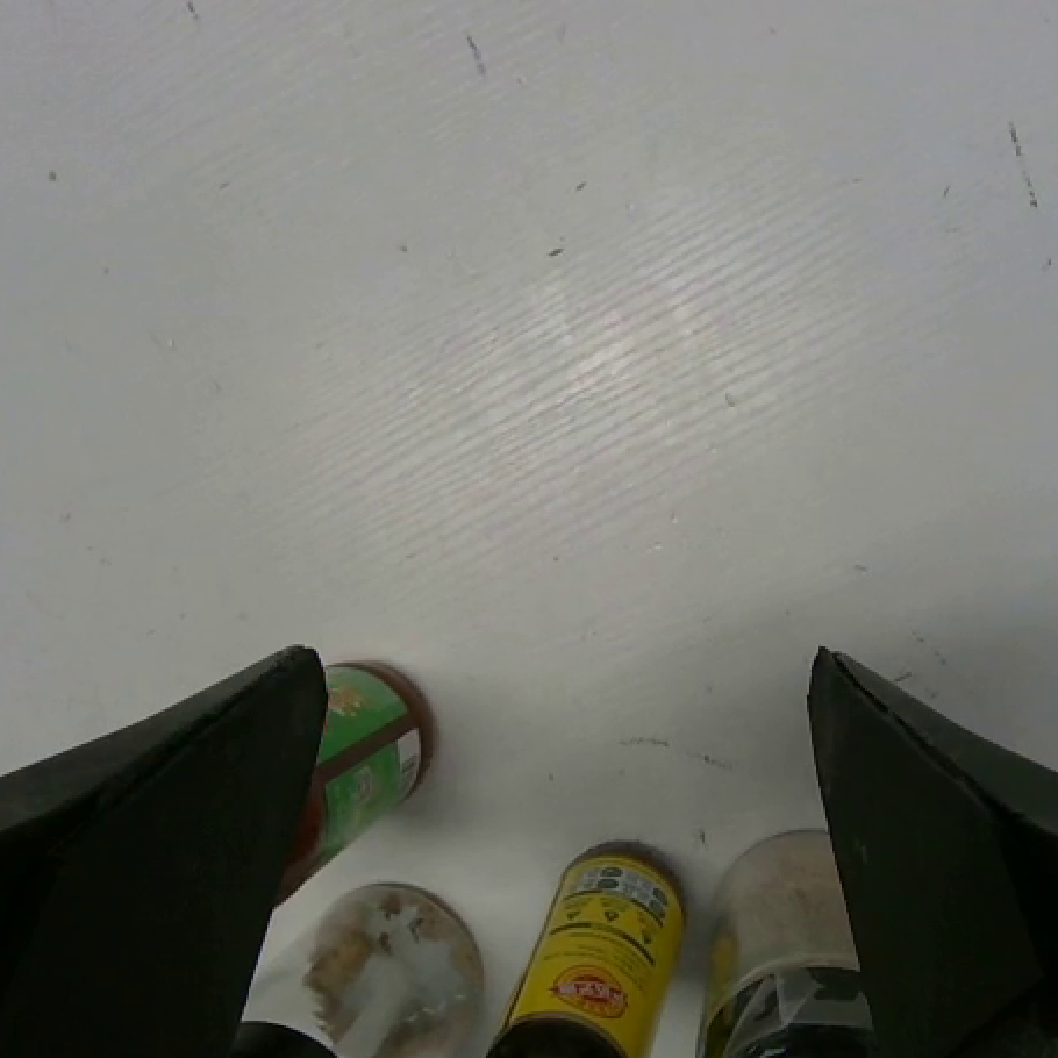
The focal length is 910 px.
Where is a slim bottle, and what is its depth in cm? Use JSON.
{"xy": [568, 1056], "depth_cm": 20.0}
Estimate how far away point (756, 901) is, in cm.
25.7
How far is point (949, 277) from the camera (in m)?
0.274
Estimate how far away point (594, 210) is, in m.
0.290
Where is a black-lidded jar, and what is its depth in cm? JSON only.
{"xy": [784, 1047], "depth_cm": 18.8}
